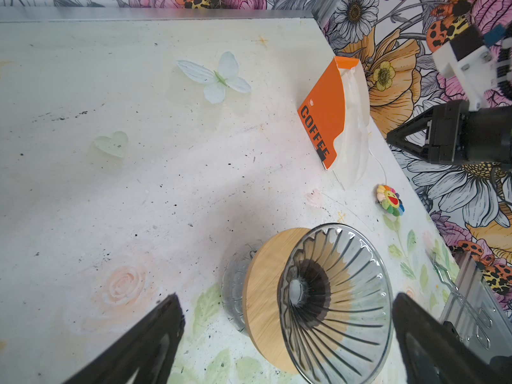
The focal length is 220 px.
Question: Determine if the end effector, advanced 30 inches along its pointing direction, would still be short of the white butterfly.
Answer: no

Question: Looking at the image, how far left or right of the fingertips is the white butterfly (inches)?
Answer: 4.4 inches to the left

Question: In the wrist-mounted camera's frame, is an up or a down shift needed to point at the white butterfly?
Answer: up

